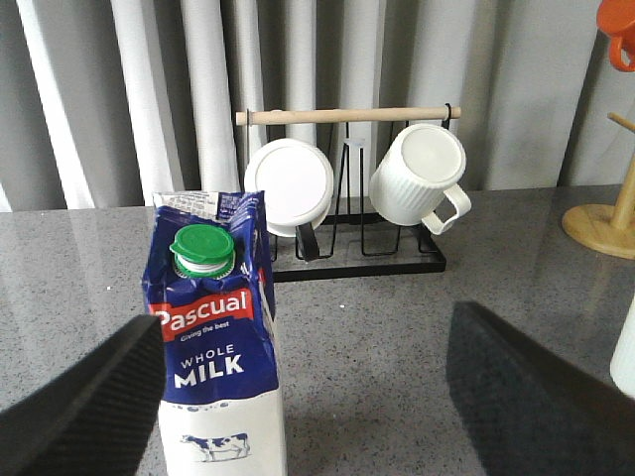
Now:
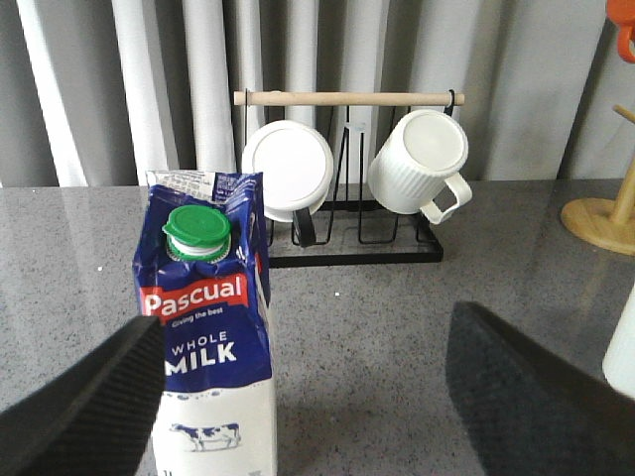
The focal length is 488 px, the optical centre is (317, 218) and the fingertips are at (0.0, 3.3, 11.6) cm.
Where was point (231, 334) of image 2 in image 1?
[238, 347]
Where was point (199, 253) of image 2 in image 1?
[205, 270]
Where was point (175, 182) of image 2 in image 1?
[180, 203]
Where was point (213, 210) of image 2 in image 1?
[218, 229]
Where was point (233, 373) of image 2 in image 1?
[241, 384]
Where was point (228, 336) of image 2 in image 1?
[235, 349]
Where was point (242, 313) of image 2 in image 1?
[248, 326]
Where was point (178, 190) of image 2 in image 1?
[183, 211]
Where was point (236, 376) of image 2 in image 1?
[244, 387]
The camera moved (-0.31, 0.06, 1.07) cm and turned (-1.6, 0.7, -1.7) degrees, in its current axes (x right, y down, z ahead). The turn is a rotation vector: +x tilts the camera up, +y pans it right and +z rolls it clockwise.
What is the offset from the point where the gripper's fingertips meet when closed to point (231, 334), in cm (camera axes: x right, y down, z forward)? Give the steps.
In image 1: (238, 347)
Lens distortion: small
Without the rotation = (238, 347) rotated by (1.6, -0.7, 1.7) degrees = (229, 330)
Parallax in y = 330 − 334 = -4 px, too small to triangulate
Estimated depth ≈ 25.4 cm
Right of the camera = (x − centre x) × depth / focal length = (231 − 317) × 25.4 / 488 = -4.5 cm
Down from the camera = (y − centre y) × depth / focal length = (334 − 218) × 25.4 / 488 = 6.0 cm
Offset = (right, down, depth) − fingertips = (-4.5, 6.0, 25.4) − (0.0, 3.3, 11.6) = (-4.5, 2.7, 13.8) cm
Would the fingertips close on that exact spot? no
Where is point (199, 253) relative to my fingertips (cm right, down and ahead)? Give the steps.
In image 1: (205, 270)
Lens distortion: small
Without the rotation = (205, 270) rotated by (1.6, -0.7, 1.7) degrees = (198, 253)
Parallax in x = 198 − 199 = -1 px, too small to triangulate
Estimated depth ≈ 23.6 cm
Right of the camera = (x − centre x) × depth / focal length = (199 − 317) × 23.6 / 488 = -5.7 cm
Down from the camera = (y − centre y) × depth / focal length = (253 − 218) × 23.6 / 488 = 1.7 cm
Offset = (right, down, depth) − fingertips = (-5.7, 1.7, 23.6) − (0.0, 3.3, 11.6) = (-5.7, -1.6, 12.0) cm
Would the fingertips close on that exact spot? no
